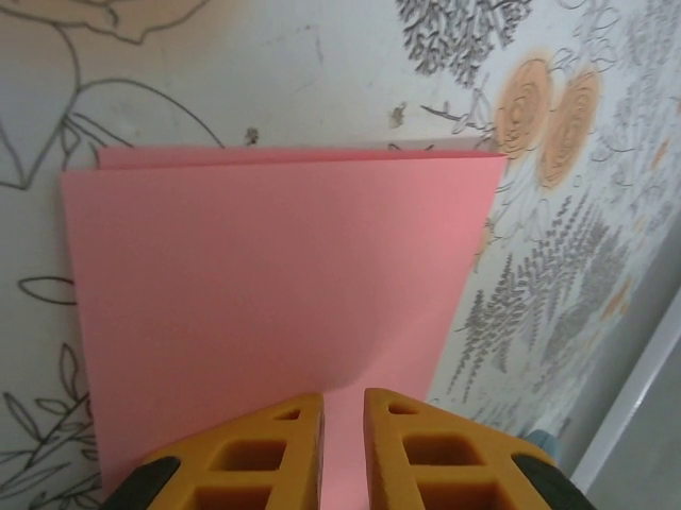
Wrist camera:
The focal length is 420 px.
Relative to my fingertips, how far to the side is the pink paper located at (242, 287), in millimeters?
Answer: left: 17 mm
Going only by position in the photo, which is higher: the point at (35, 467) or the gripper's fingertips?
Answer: the gripper's fingertips
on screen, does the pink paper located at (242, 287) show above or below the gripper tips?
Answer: above
